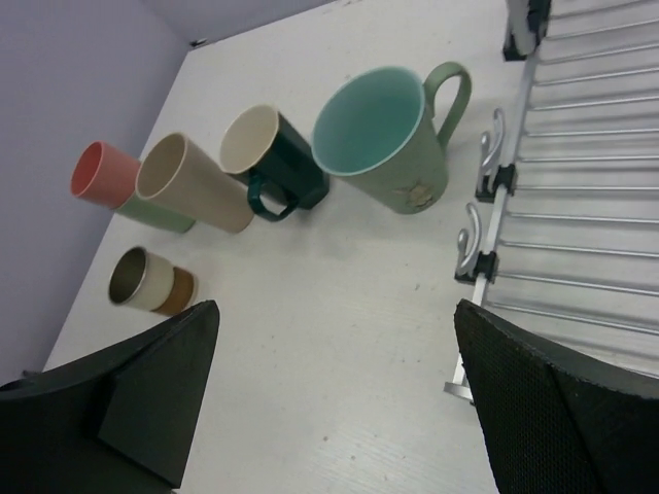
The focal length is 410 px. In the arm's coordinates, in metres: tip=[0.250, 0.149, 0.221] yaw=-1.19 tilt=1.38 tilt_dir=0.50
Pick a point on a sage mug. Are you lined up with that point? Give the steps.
Sage mug: pixel (386, 139)
Spot straight below the gripper: (489, 382)
Error right in the image ≈ -0.049 m
Error up in the image ≈ 0.231 m
Image right, in the arm's axes = (cos(yaw), sin(yaw)) = (cos(-1.19), sin(-1.19)) = (0.372, -0.928)
Image up, in the arm's axes = (-sin(yaw), cos(yaw)) = (0.928, 0.372)
Move = error right × image right + error up × image up = -0.049 × (0.372, -0.928) + 0.231 × (0.928, 0.372) = (0.196, 0.131) m
Goal = tip + move = (0.250, 0.149) + (0.196, 0.131) = (0.446, 0.280) m
Distance to move = √(0.196² + 0.131²) = 0.236 m
Lined up (within 0.02 m)? 0.236 ≥ 0.02, so no
